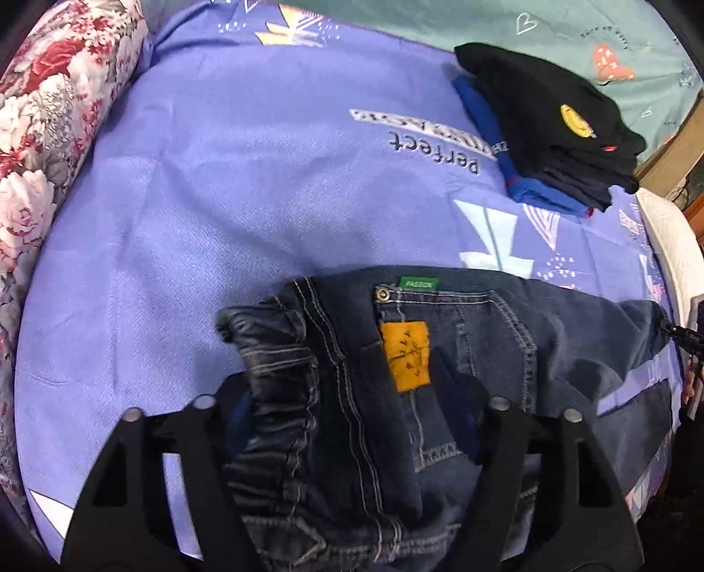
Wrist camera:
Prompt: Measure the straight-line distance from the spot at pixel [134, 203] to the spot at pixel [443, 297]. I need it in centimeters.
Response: About 24.1 centimeters.

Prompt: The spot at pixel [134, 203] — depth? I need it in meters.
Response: About 0.150 meters.

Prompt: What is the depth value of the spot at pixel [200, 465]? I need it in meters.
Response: About 0.047 meters.

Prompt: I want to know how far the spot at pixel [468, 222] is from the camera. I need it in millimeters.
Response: About 219 millimeters.

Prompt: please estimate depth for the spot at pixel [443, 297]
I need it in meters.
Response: About 0.181 meters.

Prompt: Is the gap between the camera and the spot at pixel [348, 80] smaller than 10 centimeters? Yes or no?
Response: No.

